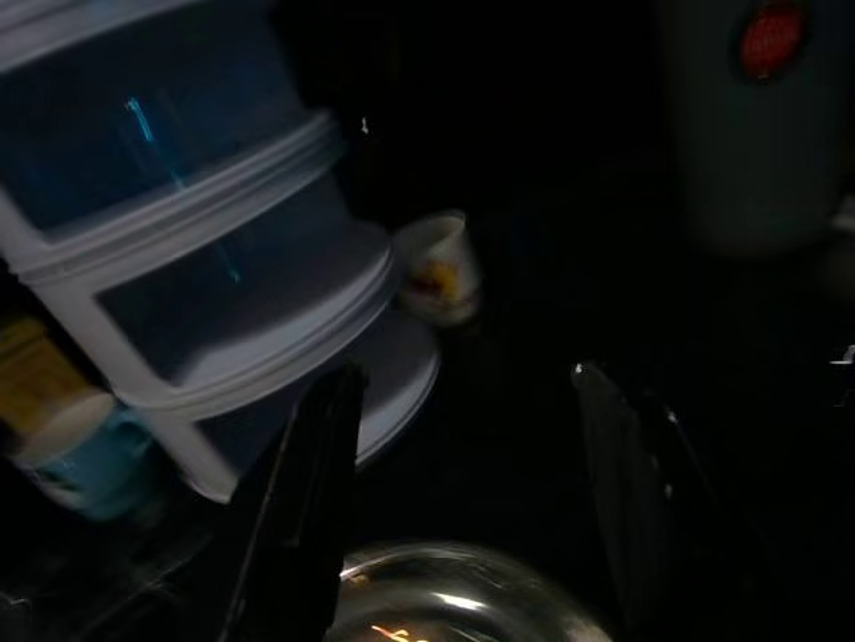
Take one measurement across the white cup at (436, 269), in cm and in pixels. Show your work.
Actual size ≈ 10.6 cm
Edge pixels: (422, 220), (452, 325)
Apparent size = √((452 - 422)² + (325 - 220)²) = 109 px
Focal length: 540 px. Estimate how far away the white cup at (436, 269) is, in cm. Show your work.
Depth = focal length × actual size / apparent size = 540 × 10.6 / 109 = 52.5 cm
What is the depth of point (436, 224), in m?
0.521
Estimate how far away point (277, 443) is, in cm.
7.8
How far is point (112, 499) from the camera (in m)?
0.469
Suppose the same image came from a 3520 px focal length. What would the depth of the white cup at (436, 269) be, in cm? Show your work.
Depth = focal length × actual size / apparent size = 3520 × 10.6 / 109 = 342.3 cm
